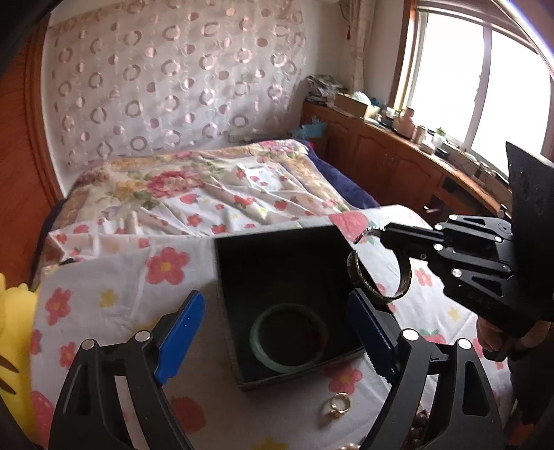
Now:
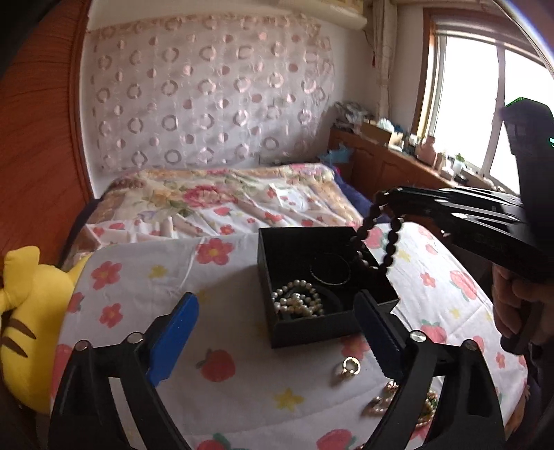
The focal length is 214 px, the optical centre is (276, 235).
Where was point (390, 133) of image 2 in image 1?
[365, 106]
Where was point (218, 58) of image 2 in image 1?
[183, 37]
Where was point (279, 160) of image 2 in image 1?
[249, 138]
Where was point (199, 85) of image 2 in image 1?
[163, 67]
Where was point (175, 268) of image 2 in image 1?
[124, 292]
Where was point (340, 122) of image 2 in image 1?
[313, 96]
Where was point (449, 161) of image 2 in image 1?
[430, 135]
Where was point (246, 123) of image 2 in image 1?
[213, 102]
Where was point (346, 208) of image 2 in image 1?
[322, 185]
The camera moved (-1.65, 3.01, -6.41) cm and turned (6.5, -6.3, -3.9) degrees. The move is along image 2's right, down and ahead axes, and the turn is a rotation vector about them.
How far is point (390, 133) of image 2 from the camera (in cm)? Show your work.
Same point in image 1: (365, 106)
Lens distortion: too large to triangulate
Estimated depth ~ 139.2 cm
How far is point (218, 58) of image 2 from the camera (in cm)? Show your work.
Same point in image 1: (183, 37)
Lens distortion: too large to triangulate
Estimated depth ~ 127.9 cm
